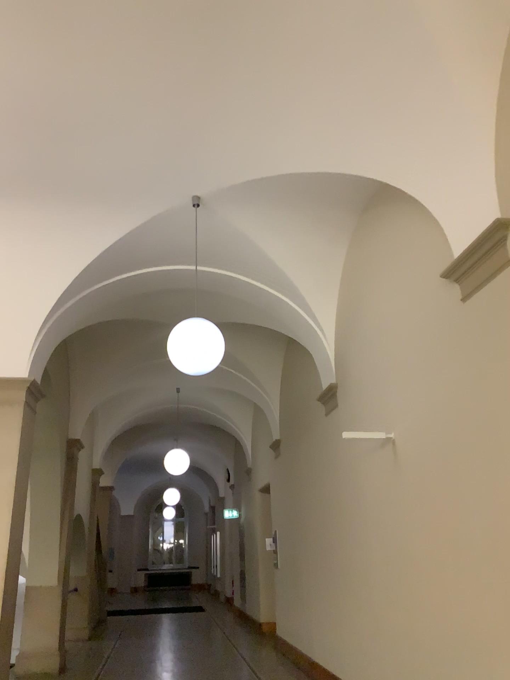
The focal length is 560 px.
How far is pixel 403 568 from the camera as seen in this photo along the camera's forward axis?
4379mm

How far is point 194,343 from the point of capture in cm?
461

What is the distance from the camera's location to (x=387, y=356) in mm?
4844

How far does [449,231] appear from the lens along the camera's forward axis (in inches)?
150

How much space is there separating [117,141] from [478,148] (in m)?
2.76

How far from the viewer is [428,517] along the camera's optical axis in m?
4.09

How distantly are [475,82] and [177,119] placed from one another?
2177 mm

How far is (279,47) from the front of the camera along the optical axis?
371 cm

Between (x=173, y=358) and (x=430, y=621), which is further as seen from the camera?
(x=173, y=358)

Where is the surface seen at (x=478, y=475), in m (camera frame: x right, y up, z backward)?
(1.38, -0.88, -3.47)

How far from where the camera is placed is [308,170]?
472 centimetres

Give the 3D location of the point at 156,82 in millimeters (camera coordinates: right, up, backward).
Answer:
(-692, 1784, -4023)

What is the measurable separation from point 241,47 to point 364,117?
3.11ft

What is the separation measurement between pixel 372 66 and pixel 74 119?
2.24 meters

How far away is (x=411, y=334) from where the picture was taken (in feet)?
14.5

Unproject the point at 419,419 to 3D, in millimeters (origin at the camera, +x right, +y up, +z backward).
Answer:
(1253, -657, -4270)

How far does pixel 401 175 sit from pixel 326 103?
2.44ft

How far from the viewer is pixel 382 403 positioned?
493 cm

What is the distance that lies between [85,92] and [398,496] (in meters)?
3.91

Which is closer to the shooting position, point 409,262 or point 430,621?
point 430,621
